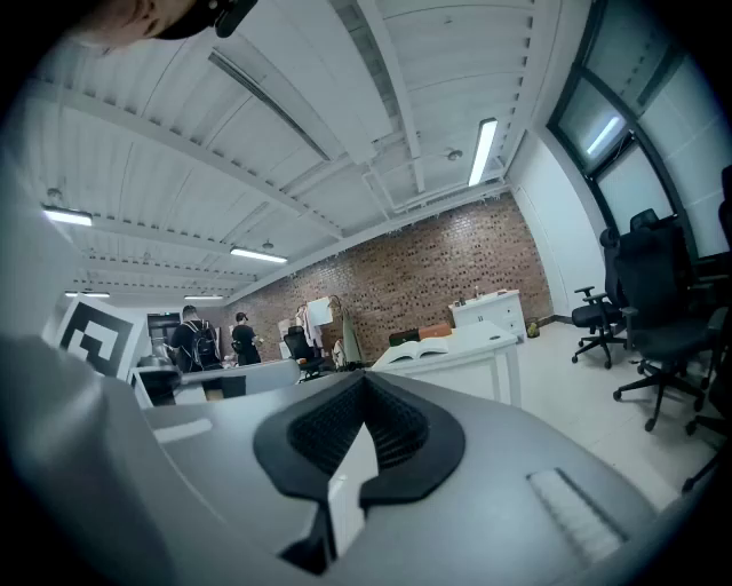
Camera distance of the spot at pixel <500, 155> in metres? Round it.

2.0 m.

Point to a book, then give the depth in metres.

<420, 353>, 0.9 m

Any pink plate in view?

No.

